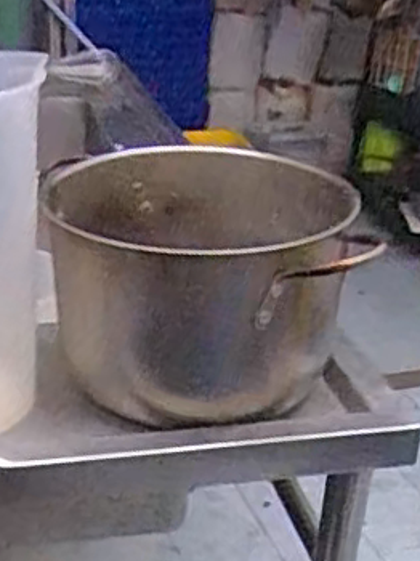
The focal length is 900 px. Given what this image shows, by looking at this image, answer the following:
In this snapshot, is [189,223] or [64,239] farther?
[189,223]

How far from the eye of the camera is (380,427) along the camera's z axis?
2.290ft

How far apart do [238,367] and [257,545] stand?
1.26 m

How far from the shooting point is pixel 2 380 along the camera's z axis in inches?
29.29

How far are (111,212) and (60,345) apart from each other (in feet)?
0.64

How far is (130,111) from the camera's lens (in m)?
1.80

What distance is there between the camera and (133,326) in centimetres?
71.3

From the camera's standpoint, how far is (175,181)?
0.88 meters

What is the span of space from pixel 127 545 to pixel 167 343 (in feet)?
3.92

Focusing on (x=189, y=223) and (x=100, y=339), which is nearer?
(x=100, y=339)

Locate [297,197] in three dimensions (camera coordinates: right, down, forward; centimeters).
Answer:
(7.8, -7.3, 82.5)

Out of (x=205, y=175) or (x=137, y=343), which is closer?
(x=137, y=343)

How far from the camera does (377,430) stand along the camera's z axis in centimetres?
69.7

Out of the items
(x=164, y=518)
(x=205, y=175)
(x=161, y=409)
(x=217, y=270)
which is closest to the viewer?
(x=217, y=270)

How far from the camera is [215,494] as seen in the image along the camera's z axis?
6.375ft

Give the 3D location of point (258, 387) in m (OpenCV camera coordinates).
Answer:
(0.038, 0.083, 0.694)

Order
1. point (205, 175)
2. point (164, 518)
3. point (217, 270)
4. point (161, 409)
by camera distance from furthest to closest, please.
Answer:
1. point (164, 518)
2. point (205, 175)
3. point (161, 409)
4. point (217, 270)

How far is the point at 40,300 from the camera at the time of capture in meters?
0.73

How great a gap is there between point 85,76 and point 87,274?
1309 mm

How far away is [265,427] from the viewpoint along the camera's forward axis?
0.69 meters

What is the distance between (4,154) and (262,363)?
24.0cm

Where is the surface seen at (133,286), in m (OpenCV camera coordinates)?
(-0.058, 0.005, 0.690)

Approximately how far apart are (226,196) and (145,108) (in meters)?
1.03
